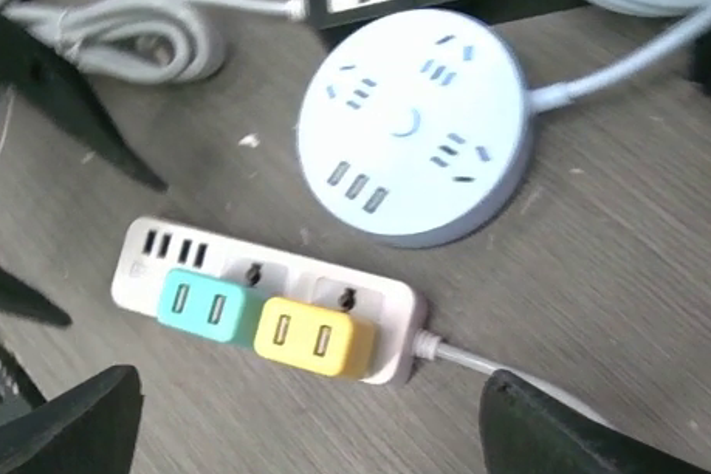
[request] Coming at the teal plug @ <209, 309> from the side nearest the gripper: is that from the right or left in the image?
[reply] right
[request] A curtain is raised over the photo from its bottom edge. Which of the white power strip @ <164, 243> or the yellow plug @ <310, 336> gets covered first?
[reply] the yellow plug
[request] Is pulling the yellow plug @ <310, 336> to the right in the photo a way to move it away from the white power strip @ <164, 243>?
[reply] yes
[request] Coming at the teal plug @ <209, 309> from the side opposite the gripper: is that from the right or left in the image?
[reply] left
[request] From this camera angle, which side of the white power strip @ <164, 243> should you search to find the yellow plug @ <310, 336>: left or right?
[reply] right
